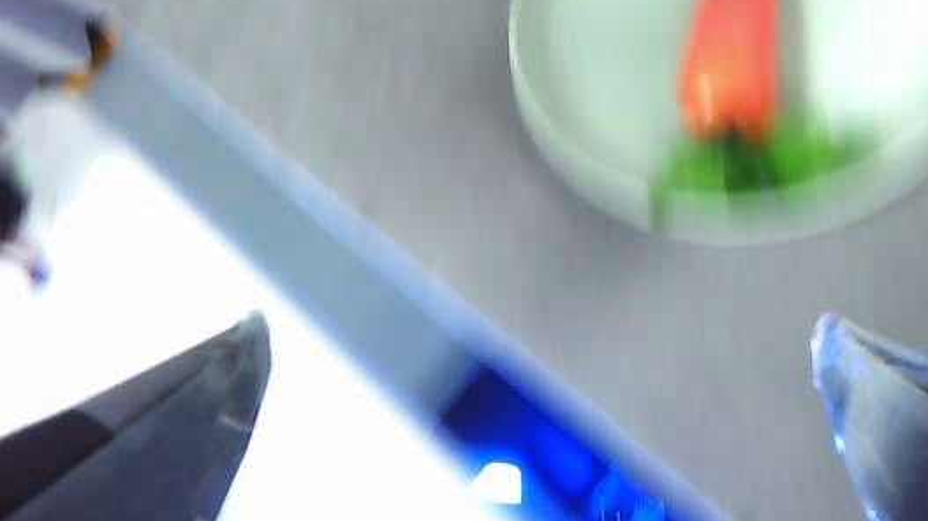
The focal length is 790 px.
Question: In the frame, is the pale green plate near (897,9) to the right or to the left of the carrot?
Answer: right

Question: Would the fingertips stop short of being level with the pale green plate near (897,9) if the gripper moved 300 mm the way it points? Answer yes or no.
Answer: no

